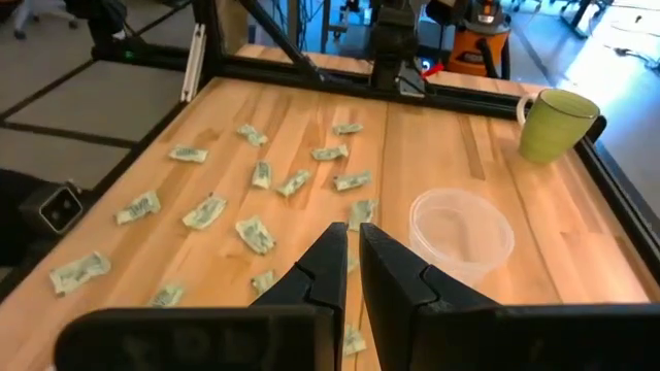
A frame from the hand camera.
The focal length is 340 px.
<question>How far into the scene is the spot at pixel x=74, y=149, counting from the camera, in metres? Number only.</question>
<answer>1.753</answer>
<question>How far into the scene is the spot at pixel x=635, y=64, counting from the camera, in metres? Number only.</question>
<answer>3.155</answer>
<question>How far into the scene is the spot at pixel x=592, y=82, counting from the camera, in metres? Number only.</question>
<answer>2.773</answer>
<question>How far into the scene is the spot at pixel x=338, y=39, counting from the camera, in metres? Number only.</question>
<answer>2.585</answer>
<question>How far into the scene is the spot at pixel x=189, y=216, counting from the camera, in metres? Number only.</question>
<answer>0.429</answer>
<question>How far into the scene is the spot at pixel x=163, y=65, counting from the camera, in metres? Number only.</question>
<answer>0.715</answer>
